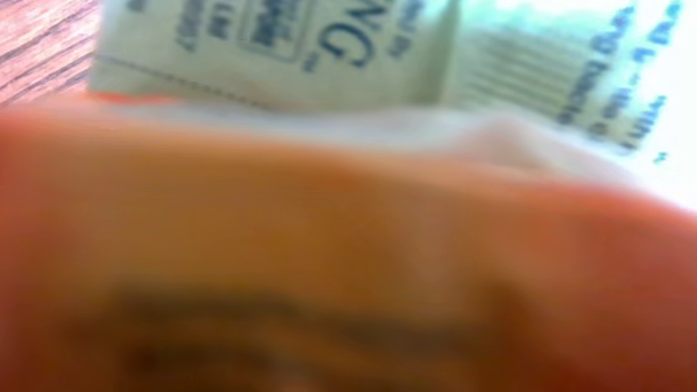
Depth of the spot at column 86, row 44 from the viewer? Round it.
approximately 0.12 m
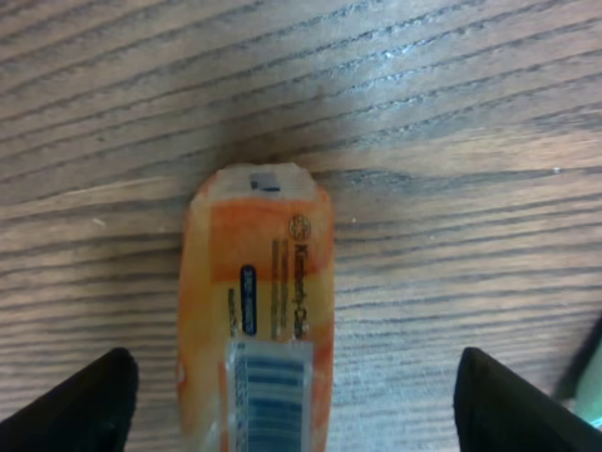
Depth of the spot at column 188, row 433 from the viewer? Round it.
approximately 0.08 m
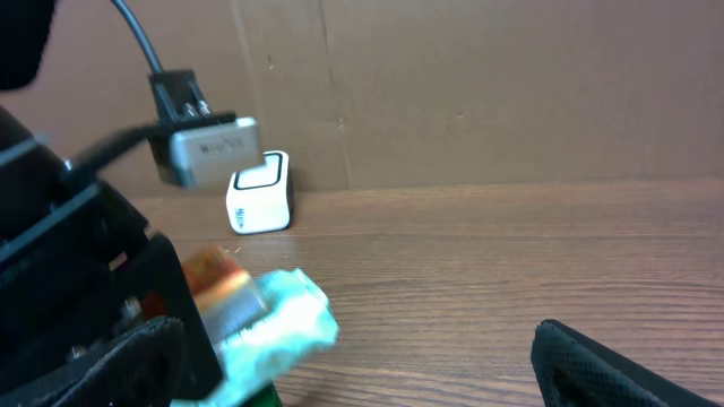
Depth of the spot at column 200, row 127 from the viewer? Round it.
approximately 0.17 m
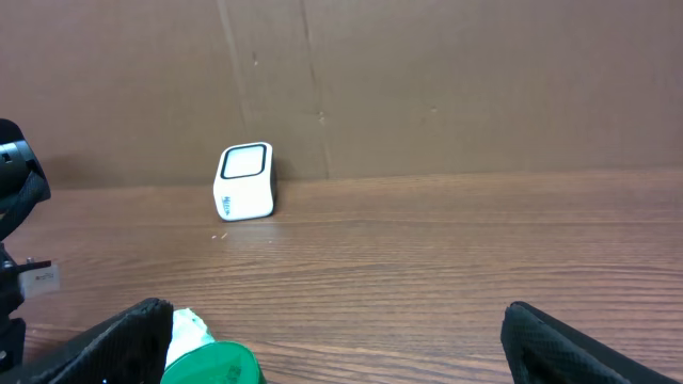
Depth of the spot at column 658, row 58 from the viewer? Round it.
approximately 0.47 m
